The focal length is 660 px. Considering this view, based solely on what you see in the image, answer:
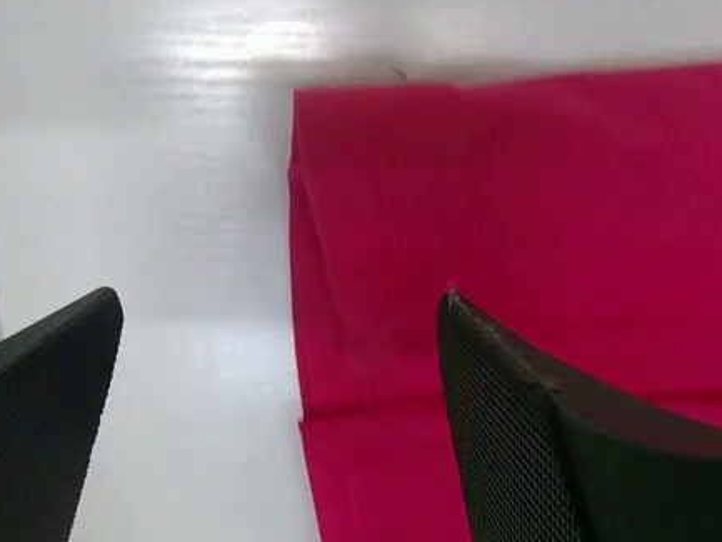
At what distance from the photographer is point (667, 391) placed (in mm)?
242

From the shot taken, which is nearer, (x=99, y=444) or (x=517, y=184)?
(x=517, y=184)

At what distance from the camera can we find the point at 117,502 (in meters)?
0.270

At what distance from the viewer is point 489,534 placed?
0.104 m

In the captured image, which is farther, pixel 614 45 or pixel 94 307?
pixel 614 45

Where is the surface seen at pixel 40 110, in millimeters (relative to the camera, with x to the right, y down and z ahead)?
(-110, -55, 213)

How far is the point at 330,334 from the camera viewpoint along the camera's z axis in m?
0.238

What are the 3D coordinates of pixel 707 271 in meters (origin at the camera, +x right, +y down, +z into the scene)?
(0.111, 0.000, 0.222)

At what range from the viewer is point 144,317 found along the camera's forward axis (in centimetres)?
24.1

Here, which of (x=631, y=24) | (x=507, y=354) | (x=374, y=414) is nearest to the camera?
(x=507, y=354)

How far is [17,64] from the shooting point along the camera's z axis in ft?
0.682

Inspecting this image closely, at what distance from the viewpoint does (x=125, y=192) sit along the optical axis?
0.223 metres

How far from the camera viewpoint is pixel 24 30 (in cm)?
20.4

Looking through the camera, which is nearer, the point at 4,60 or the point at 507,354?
the point at 507,354

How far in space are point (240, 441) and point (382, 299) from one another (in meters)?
0.085

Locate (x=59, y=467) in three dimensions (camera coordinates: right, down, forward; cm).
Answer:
(-5.0, 3.2, 10.6)

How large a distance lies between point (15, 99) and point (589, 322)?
211 mm

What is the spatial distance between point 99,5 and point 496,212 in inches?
5.73

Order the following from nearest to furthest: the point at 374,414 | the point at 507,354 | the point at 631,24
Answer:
1. the point at 507,354
2. the point at 631,24
3. the point at 374,414

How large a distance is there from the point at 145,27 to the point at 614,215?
0.163 meters

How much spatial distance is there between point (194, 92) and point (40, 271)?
91 mm

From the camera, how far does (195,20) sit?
7.98 inches

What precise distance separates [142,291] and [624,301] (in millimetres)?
168
